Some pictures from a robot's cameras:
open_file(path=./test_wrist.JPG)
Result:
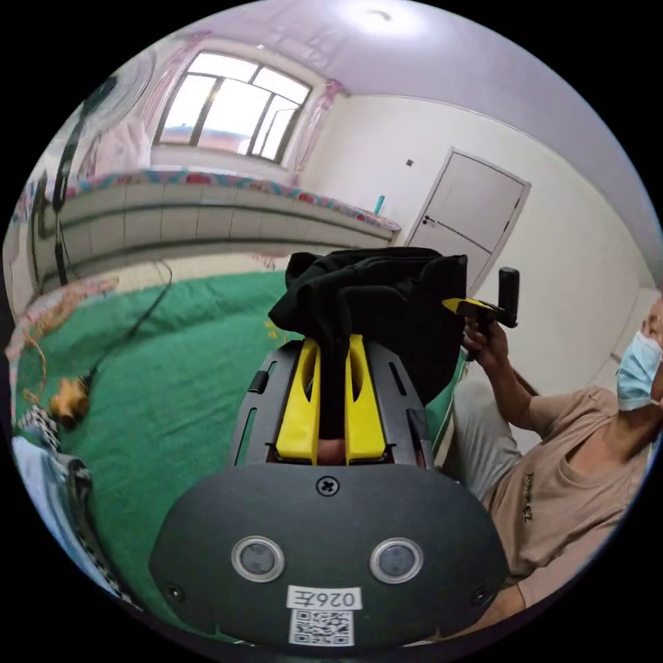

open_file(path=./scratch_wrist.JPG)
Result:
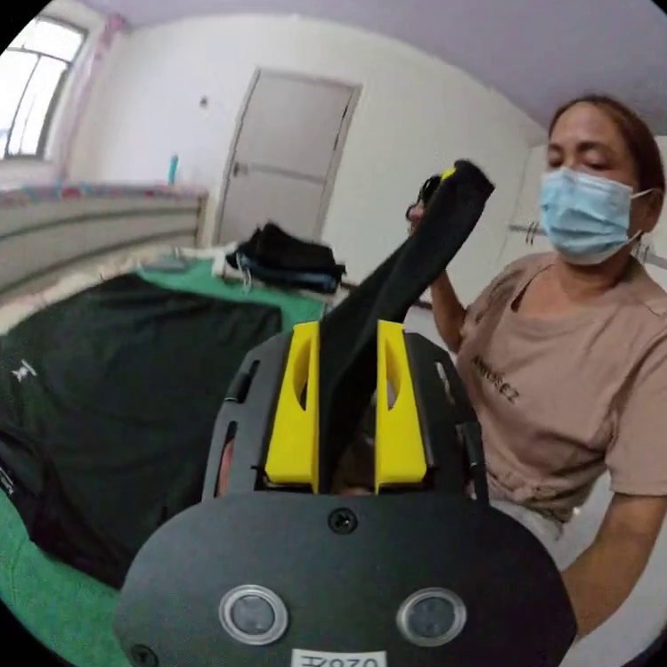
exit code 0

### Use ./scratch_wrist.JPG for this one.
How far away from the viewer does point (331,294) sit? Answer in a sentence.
Point (331,294) has a depth from the camera of 979 mm.

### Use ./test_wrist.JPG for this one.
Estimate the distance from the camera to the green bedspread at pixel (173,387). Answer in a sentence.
The range from the camera to the green bedspread at pixel (173,387) is 280 mm.

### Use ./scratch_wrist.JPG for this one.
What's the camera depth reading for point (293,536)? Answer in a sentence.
The distance from the camera to point (293,536) is 44 mm.

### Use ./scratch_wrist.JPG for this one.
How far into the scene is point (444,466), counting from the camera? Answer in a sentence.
The z-distance from the camera to point (444,466) is 62 mm.

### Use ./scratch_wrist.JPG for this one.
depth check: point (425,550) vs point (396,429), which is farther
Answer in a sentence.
For point (425,550) versus point (396,429), the deeper object is point (396,429).

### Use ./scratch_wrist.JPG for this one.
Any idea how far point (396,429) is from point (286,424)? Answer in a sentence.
The real-world distance between point (396,429) and point (286,424) is approximately 35 mm.

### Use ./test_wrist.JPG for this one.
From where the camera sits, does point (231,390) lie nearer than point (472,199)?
yes

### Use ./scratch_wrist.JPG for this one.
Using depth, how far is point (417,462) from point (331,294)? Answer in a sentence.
The vector from point (417,462) to point (331,294) has a length of 934 mm.

